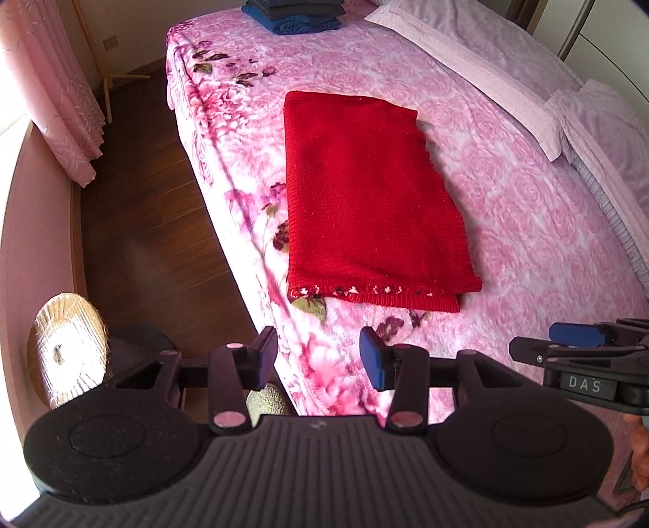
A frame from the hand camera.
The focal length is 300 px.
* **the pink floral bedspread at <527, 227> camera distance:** 522 millimetres.
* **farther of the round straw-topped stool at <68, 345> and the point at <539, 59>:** The point at <539, 59>.
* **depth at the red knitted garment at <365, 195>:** 439 millimetres.
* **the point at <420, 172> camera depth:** 477 millimetres.
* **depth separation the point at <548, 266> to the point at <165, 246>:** 517 millimetres.
